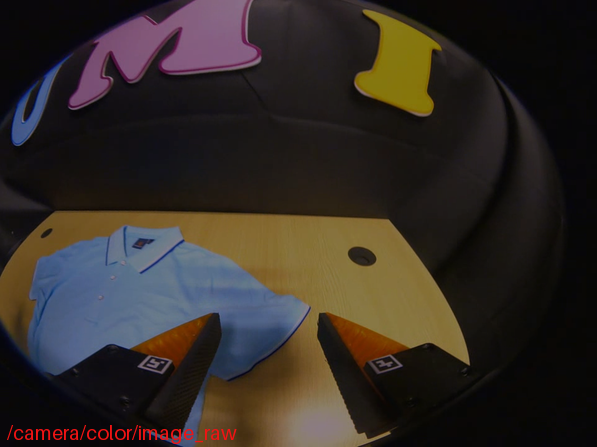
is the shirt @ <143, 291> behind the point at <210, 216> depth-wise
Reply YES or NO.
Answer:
NO
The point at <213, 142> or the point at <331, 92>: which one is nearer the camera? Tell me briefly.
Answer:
It's the point at <331, 92>.
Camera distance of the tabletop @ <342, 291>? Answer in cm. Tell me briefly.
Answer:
Maybe 27.5 centimeters.
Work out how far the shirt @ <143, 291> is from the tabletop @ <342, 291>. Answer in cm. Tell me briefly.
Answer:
I'd say 29.6 centimeters.
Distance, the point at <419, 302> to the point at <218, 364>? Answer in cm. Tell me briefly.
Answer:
roughly 30.9 centimeters
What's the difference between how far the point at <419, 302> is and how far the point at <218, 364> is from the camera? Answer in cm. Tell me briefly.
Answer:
Around 11.7 centimeters deeper.
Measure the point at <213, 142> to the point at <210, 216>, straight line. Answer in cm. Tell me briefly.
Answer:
Roughly 19.5 centimeters in a straight line.
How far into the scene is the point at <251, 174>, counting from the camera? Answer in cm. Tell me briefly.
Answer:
It's roughly 33.9 centimeters from the lens.
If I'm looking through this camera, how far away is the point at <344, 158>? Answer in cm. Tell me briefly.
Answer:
I'd estimate 33.1 centimeters.
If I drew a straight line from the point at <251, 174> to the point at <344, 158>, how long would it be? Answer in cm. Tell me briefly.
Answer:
Best guess: 17.2 centimeters.
